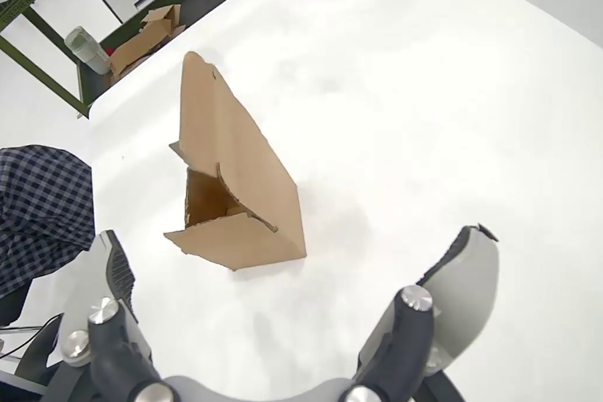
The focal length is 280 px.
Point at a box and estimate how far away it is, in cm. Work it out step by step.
Location: (160, 25)
Opposite edges: (110, 64), (180, 10)
Size in the image = √((180 − 110)² + (64 − 10)²) = 88 px
Real size ≈ 27.3 cm
Depth = focal length × real size / size in the image = 280 × 27.3 / 88 = 86.9 cm
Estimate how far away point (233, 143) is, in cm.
16.4
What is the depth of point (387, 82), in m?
0.30
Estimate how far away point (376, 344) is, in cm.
7.5
